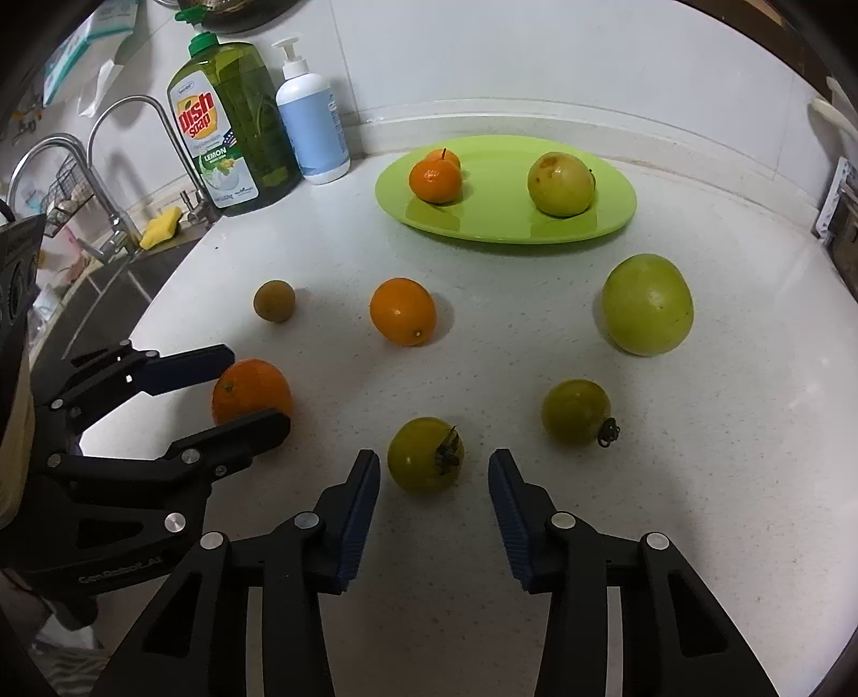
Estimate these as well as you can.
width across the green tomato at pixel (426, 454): 27 mm
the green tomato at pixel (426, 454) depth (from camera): 111 mm
